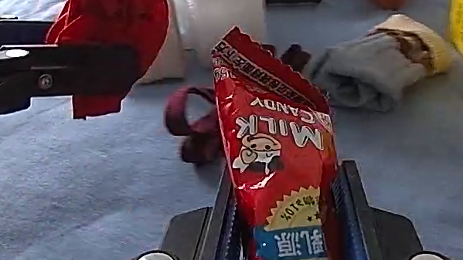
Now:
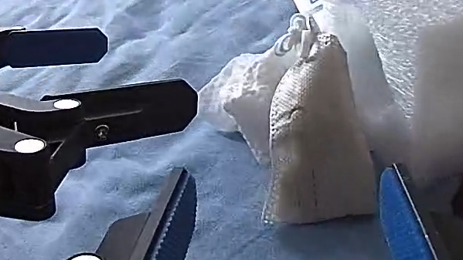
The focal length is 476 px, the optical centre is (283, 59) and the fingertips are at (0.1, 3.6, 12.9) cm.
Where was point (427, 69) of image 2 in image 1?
out of view
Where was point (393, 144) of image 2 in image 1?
[191, 38]
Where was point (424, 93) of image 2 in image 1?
out of view
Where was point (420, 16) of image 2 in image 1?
out of view
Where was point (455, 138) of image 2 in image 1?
[228, 29]
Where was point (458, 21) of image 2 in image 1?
out of view
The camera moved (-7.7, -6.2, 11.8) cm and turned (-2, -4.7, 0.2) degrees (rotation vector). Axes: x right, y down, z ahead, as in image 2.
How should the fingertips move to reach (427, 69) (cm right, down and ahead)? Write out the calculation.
Same point in image 1: out of view, so can't triangulate
Estimated depth ≈ 15.5 cm
Right of the camera = (x - centre x) × depth / focal length = (427 - 283) × 15.5 / 476 = 4.7 cm
Down from the camera = (y - centre y) × depth / focal length = (69 - 59) × 15.5 / 476 = 0.3 cm
From the fingertips = (right, down, depth) - fingertips = (4.7, 0.3, 15.5) - (0.1, 3.6, 12.9) = (4.6, -3.3, 2.6) cm
If I closed now, would that point be between the fingertips? no
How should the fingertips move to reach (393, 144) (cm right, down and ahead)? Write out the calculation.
Same point in image 1: (191, 38)
Lens distortion: small
With the camera's turn undone = (191, 38) rotated by (2, 4.7, -0.2) degrees = (231, 22)
Disparity in x = 231 - 393 = -162 px
Pixels from centre = 231 - 283 = -52 px
Depth = (focal length × move right - pixels from centre × move ahead) / disparity = (476 × (-7.7) - (-52) × 11.8) / (-162) = (-3665.2 - (-613.6)) / (-162) = -3051.6 / (-162) = 18.8 cm
Right of the camera ≈ 4.5 cm
Down from the camera ≈ 3.5 cm
From the fingertips = (right, down, depth) - fingertips = (4.5, 3.5, 18.8) - (0.1, 3.6, 12.9) = (4.4, -0.1, 5.9) cm
If I closed now, would that point be between the fingertips? no
